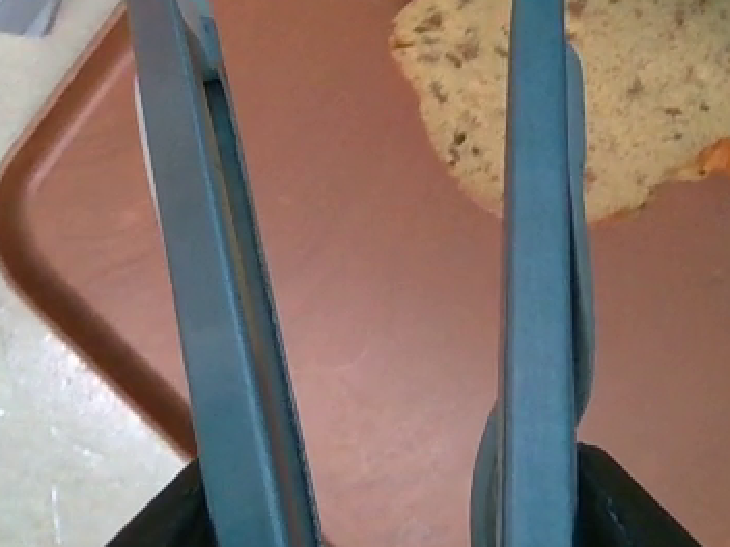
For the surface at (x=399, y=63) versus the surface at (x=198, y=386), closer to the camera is the surface at (x=198, y=386).
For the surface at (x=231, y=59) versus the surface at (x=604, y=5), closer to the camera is the surface at (x=604, y=5).
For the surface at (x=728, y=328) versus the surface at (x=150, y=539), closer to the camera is the surface at (x=150, y=539).
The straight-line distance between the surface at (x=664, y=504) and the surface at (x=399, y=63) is 6.4 in.
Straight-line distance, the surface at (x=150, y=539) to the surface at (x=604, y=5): 7.4 in.
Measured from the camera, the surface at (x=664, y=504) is 10.2 in away.
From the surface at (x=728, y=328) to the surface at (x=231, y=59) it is 7.0 in.
